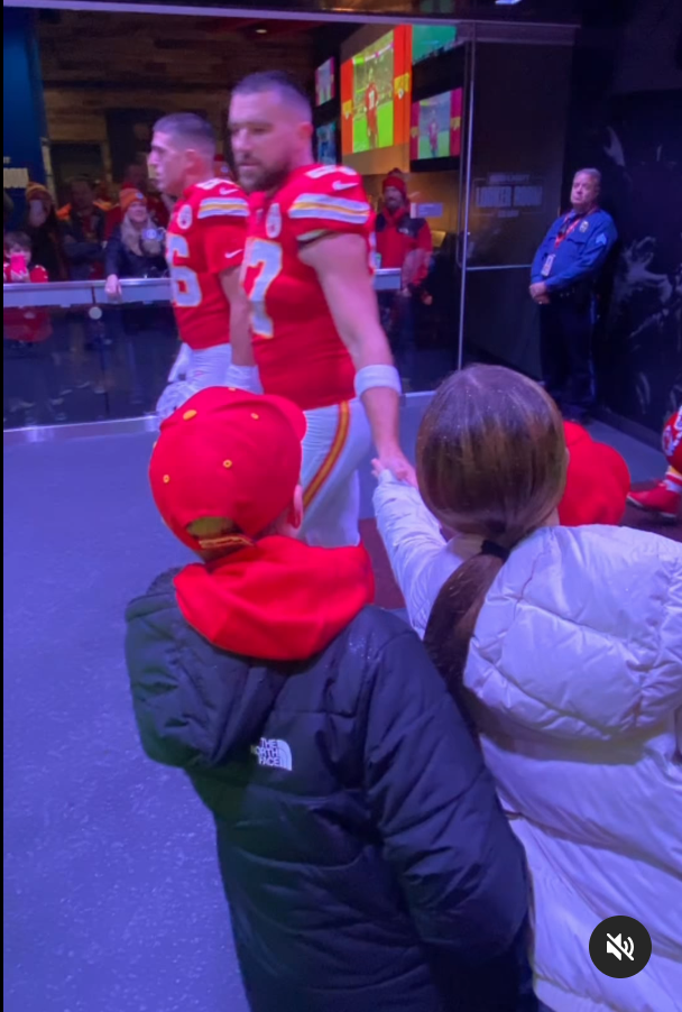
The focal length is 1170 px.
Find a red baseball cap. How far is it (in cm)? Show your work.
Location: (228, 463)
Edge pixels: (166, 523), (289, 402)
Size in the image = sqrt((289 - 166)^2 + (523 - 402)^2) = 173 px
True size: about 22.5 cm
Distance from the camera = focal length * true size / size in the image = 1170 * 22.5 / 173 = 152.2 cm
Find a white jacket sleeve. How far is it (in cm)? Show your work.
Location: (409, 545)
Edge pixels: (389, 471), (423, 637)
Size in the image = sqrt((423 - 389)^2 + (637 - 471)^2) = 169 px
True size: about 27.0 cm
Distance from the camera = focal length * true size / size in the image = 1170 * 27.0 / 169 = 186.9 cm
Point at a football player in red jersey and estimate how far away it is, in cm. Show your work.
Location: (314, 301)
Edge pixels: (270, 75), (358, 540)
Size in the image = sqrt((358 - 270)^2 + (540 - 75)^2) = 473 px
True size: about 102.7 cm
Distance from the camera = focal length * true size / size in the image = 1170 * 102.7 / 473 = 254.0 cm
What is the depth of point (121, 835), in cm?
249.0
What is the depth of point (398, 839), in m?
1.490
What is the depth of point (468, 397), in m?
1.597
